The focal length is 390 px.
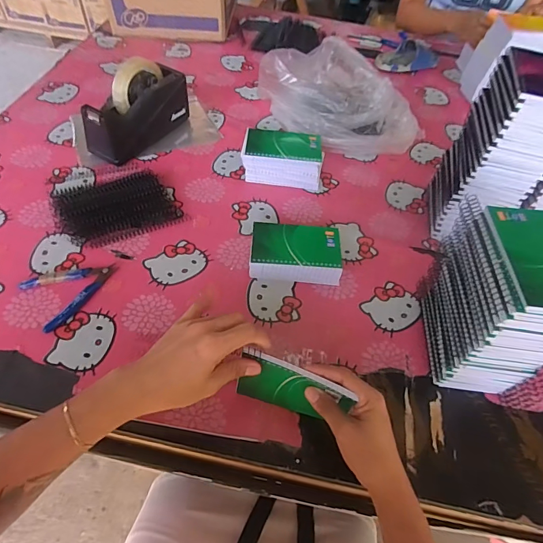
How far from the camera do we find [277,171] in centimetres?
68.2

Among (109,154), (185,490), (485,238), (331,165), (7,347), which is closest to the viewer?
(485,238)

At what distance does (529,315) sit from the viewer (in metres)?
0.353

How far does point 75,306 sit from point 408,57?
98.9cm

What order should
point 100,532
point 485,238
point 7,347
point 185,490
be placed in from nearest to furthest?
1. point 485,238
2. point 7,347
3. point 185,490
4. point 100,532

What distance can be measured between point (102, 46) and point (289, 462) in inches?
42.23

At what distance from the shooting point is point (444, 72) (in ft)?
3.420

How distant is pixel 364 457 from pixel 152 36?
1.085 metres

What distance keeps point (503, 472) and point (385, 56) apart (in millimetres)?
990

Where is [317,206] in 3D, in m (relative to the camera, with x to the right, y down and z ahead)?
(0.080, -0.114, 0.682)

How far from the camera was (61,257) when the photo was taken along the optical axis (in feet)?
1.872

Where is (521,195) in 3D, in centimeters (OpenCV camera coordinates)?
(35.1, -10.7, 54.9)

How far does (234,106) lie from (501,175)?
0.562m

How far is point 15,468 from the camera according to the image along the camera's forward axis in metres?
0.322

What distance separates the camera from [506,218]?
1.366 feet

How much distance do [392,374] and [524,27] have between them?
81.5 centimetres

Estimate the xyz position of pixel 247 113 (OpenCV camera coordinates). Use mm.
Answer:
(-53, -340, 845)

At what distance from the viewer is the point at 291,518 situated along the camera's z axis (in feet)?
1.883

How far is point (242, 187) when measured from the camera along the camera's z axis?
69.9 centimetres

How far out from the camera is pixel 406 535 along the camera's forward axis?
358mm

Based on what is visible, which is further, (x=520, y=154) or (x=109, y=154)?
(x=109, y=154)

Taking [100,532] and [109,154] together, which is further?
[100,532]

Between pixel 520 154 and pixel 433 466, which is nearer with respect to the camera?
pixel 433 466
